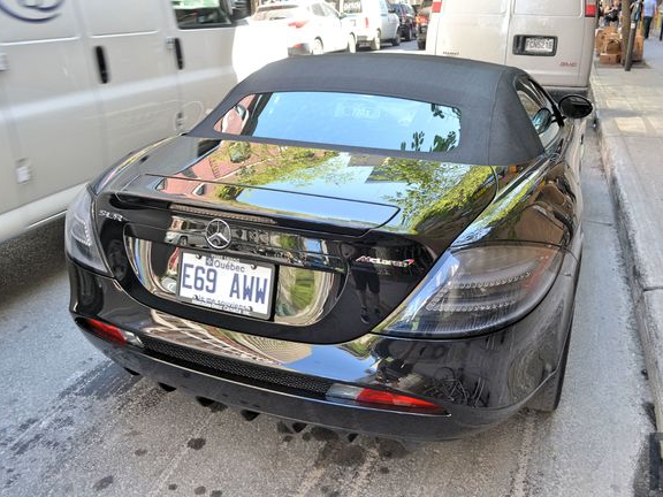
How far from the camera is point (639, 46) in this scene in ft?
54.1

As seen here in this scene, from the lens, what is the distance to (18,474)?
8.26ft

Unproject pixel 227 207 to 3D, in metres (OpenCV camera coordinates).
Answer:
(-0.35, -0.14, 2.14)

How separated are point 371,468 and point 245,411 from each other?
59 cm

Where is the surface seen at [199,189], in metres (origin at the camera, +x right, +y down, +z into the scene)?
(-0.47, -0.21, 2.27)

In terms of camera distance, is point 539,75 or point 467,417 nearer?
point 467,417

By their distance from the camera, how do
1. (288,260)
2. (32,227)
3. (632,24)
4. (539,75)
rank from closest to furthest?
(288,260), (32,227), (539,75), (632,24)

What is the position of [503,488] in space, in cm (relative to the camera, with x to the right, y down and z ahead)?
(67, 93, 246)

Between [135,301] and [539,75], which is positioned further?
[539,75]

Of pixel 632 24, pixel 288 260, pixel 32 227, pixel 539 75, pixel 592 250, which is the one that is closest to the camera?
pixel 288 260

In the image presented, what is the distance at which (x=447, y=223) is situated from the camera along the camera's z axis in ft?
6.86

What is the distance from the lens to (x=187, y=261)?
2.23m

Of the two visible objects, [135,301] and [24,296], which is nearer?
[135,301]

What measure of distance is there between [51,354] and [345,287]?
84.0 inches

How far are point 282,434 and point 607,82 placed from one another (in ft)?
42.8

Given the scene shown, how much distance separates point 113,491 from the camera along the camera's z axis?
2.42 m

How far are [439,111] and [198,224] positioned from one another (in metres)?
1.34

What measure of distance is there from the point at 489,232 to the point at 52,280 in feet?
11.0

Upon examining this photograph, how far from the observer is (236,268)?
2.15m

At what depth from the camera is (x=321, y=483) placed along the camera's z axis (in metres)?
2.48

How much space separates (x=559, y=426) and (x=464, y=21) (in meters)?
6.79

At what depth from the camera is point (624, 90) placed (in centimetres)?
1211

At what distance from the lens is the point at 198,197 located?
2.21 meters
